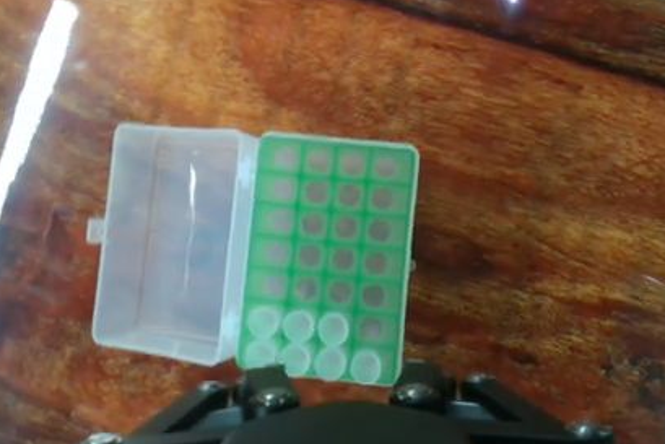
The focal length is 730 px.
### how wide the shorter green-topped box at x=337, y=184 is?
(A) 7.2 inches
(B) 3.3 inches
(B)

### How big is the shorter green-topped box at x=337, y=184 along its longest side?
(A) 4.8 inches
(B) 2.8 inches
(A)

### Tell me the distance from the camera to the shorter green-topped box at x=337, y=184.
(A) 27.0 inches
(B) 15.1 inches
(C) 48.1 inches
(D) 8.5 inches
(B)

